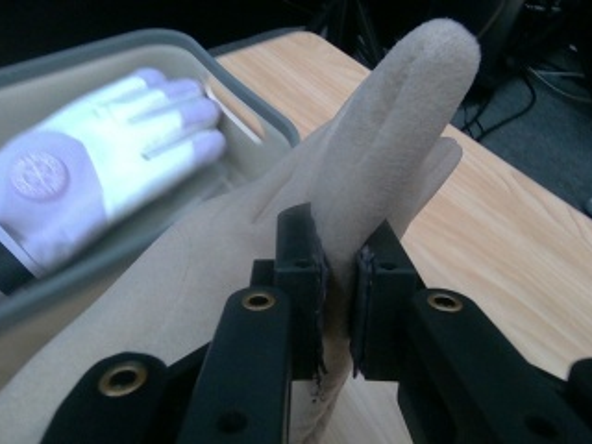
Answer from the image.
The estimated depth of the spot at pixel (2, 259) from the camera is 0.210 metres.
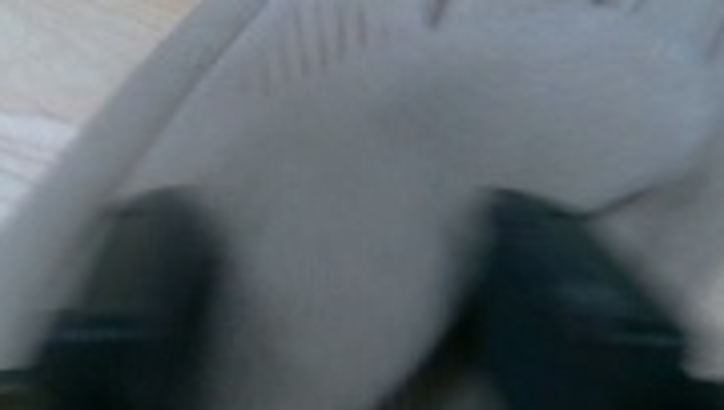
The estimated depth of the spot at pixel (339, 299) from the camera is 0.095 metres.
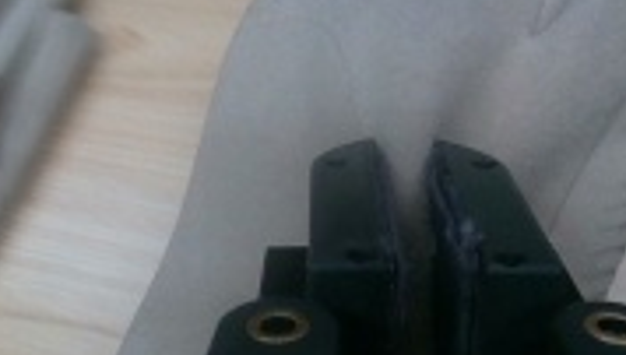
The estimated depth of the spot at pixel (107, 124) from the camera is 0.229 metres.
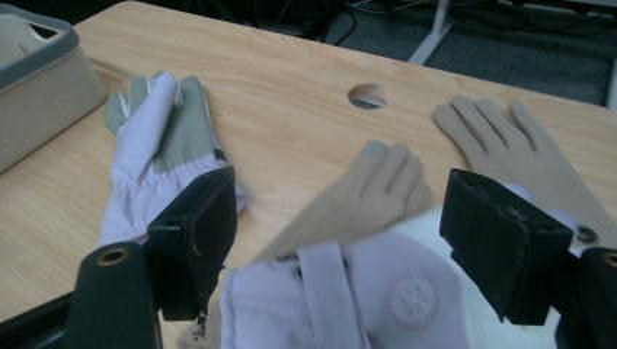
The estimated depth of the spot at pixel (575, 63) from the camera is 1.385 metres.
